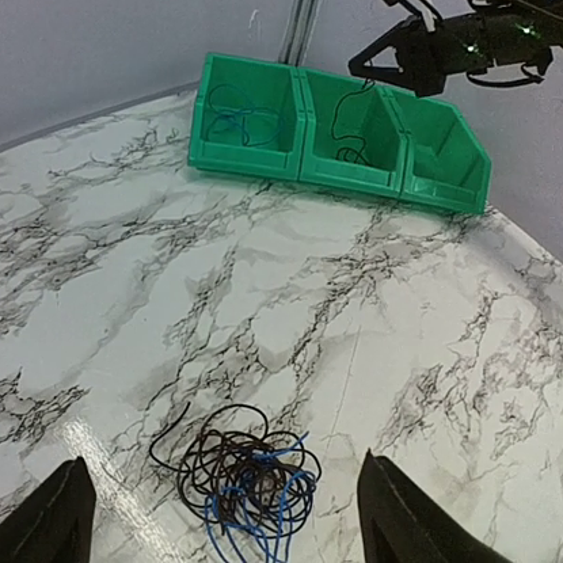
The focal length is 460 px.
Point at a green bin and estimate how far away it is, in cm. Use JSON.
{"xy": [250, 118], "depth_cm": 60.3}
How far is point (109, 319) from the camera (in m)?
0.370
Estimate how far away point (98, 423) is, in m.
0.308
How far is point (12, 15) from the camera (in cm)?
42.6
